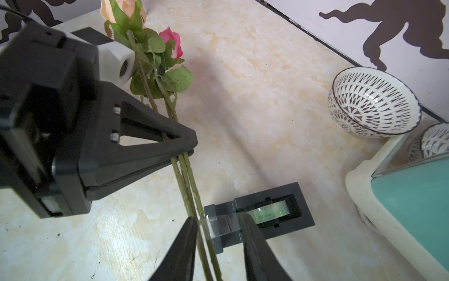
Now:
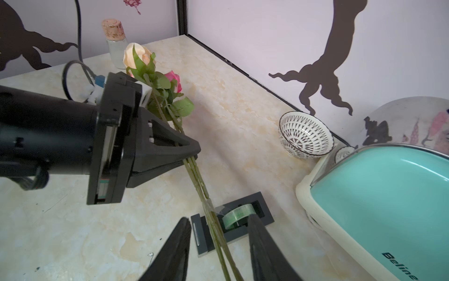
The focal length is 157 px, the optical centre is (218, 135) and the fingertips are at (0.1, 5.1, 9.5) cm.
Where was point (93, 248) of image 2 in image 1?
[106, 221]
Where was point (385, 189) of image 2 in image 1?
out of view
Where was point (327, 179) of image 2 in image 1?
[402, 173]
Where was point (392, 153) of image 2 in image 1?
out of view
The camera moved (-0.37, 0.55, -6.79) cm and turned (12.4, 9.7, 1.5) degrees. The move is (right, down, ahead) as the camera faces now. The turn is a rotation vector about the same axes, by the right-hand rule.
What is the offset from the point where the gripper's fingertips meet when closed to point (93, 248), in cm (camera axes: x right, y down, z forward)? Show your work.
Same point in image 1: (106, 221)
Lens distortion: small
Corrected for the turn = (106, 221) rotated by (-12.4, -9.7, -1.5) degrees = (36, 299)
Disparity in x = 36 - 93 = -57 px
Pixels from centre = 36 - 218 = -182 px
Depth = (focal length · move right - pixels from centre · move ahead) / disparity = (157 · (-0.37) - (-182) · (-6.79)) / (-57) = (-58.09 - 1235.78) / (-57) = -1293.87 / (-57) = 22.7 cm
Right of the camera ≈ -18.1 cm
Down from the camera ≈ 15.2 cm
Offset = (right, down, depth) - fingertips = (-18.1, 15.2, 22.7) - (0.1, 5.1, 9.5) = (-18.2, 10.1, 13.2) cm
Is that point where the fingertips would close? no
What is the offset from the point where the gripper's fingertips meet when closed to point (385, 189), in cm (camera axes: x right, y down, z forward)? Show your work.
Same point in image 1: out of view, so can't triangulate
Depth by eye ≈ 18.6 cm
Right of the camera ≈ 19.8 cm
Down from the camera ≈ 6.0 cm
Offset = (right, down, depth) - fingertips = (19.8, 6.0, 18.6) - (0.1, 5.1, 9.5) = (19.7, 0.9, 9.1) cm
Is that point where the fingertips would close? no
